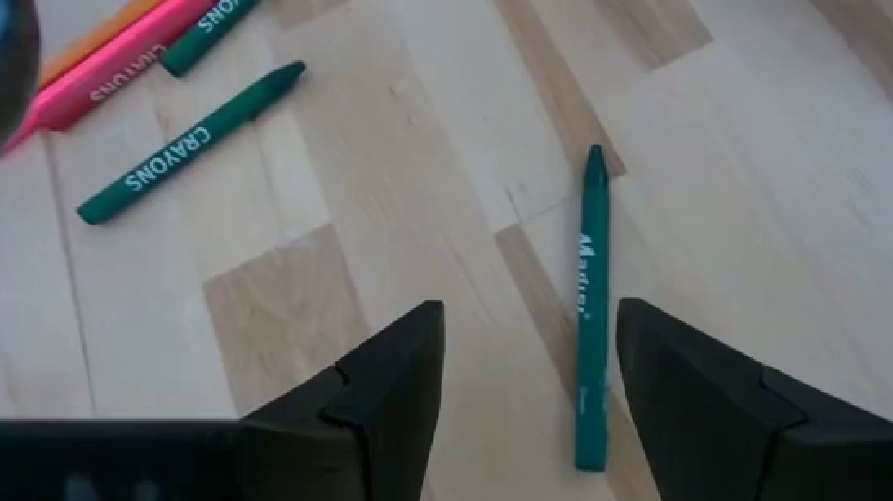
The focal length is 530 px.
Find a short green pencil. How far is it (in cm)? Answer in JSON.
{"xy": [591, 279], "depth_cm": 14.3}
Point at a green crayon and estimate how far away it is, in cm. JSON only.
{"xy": [265, 92], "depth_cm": 17.5}
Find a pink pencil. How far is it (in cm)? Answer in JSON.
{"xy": [106, 72], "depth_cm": 18.8}
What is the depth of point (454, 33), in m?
0.18
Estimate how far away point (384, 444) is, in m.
0.07
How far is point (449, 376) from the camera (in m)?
0.15
